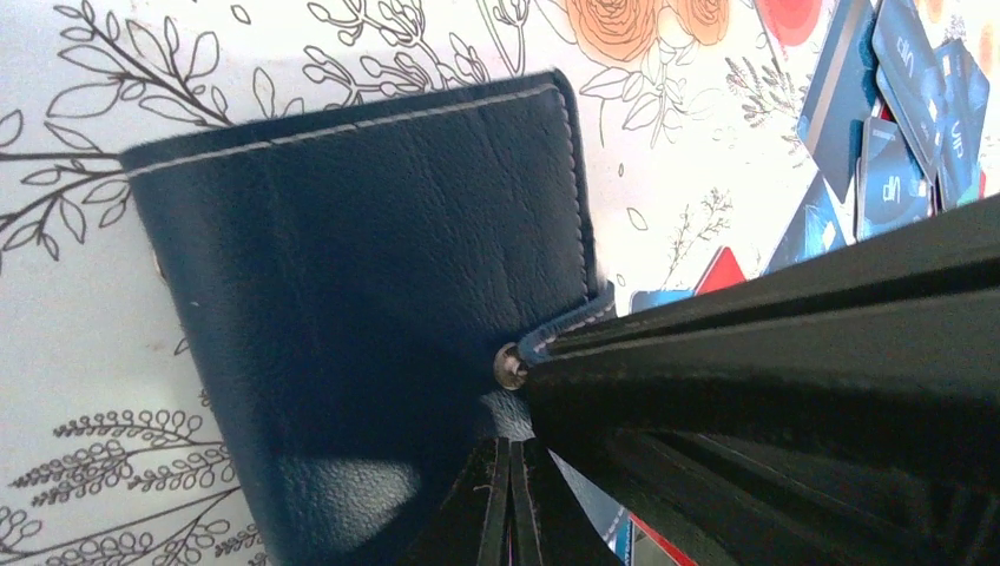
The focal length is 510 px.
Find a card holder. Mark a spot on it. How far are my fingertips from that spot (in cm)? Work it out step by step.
Where the fingertips would meet: pixel (512, 466), depth ≈ 9.5 cm
Card holder: pixel (369, 230), depth ≈ 8.1 cm
Ahead = object depth − fingertip depth = 8.1 − 9.5 = -1.4 cm
Right of the fingertips ≈ -2.3 cm
Down from the fingertips ≈ -4.3 cm
Distance = √(ahead² + right² + down²) = √((-1.4)² + (-2.3)² + (-4.3)²) = 5.1 cm
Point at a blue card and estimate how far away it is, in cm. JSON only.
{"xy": [842, 94], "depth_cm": 21.2}
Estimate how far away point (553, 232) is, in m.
0.102
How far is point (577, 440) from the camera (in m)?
0.083
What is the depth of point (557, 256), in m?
0.102
